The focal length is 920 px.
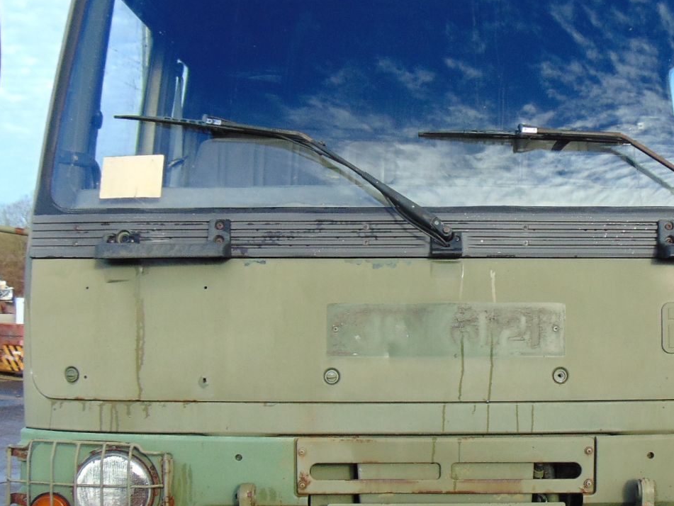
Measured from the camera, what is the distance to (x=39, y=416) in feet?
8.75

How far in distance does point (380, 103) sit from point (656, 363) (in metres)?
1.10

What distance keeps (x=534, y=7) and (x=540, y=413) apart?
1239mm

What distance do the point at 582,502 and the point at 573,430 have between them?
8.1 inches

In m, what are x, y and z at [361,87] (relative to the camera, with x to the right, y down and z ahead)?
(0.08, -0.49, 2.80)

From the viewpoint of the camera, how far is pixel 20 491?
2695 mm

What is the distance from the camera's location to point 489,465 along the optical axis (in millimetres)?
2488

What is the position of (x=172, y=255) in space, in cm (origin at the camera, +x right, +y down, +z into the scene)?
(-45, 1, 260)

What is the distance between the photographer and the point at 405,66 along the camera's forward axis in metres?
2.81

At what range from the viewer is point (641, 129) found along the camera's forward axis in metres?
2.71

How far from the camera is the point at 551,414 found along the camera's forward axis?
8.15ft

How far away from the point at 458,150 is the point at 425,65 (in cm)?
30

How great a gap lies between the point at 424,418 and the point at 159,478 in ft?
2.42

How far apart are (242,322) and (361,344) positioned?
0.34m

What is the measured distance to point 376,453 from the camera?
2.50 metres

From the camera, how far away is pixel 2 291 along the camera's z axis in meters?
25.8

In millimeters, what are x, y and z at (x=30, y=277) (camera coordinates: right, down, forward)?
(-858, 74, 2724)

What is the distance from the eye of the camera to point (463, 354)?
2527mm
